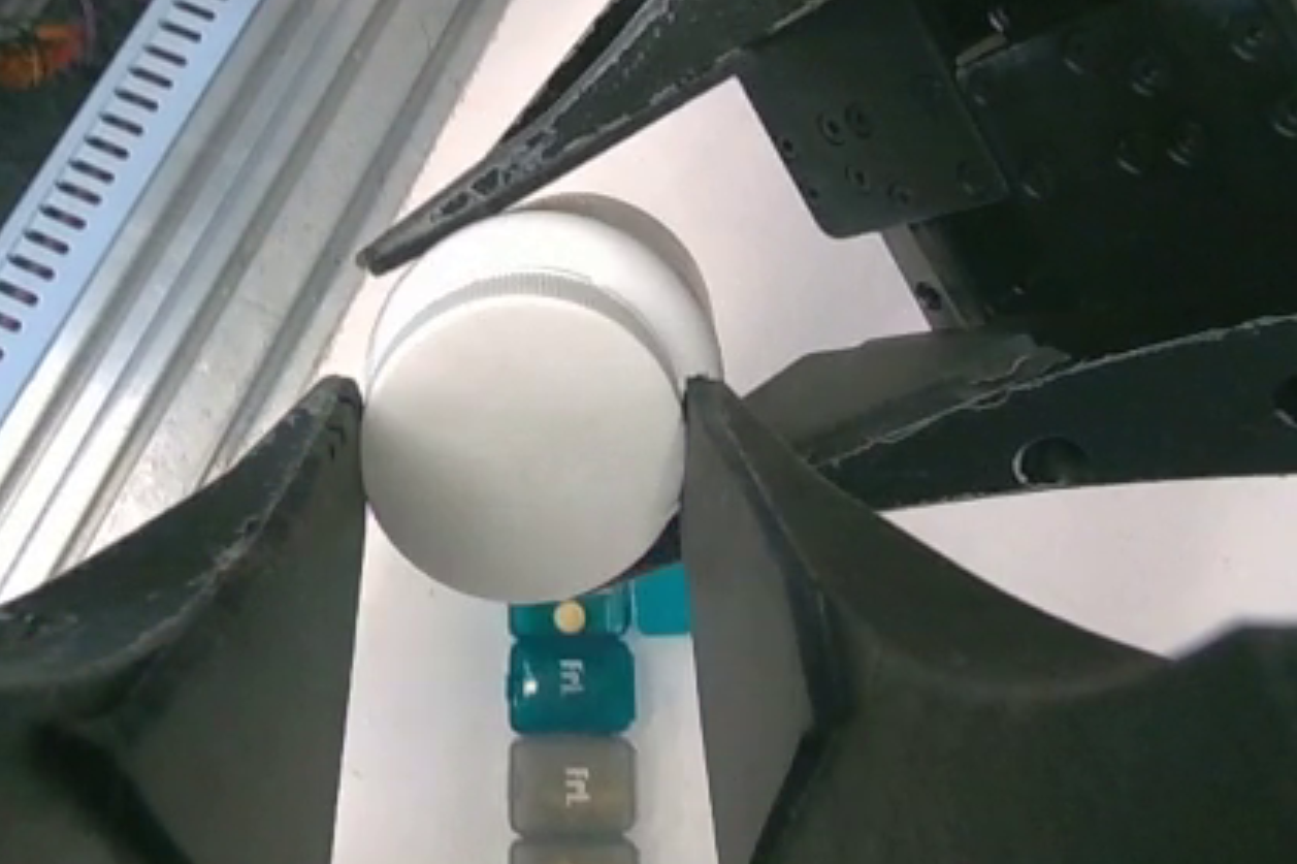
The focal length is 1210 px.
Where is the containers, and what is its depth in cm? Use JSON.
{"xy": [574, 788], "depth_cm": 36.4}
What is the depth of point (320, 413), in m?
0.13
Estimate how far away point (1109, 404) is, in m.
0.15
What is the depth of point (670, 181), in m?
0.47
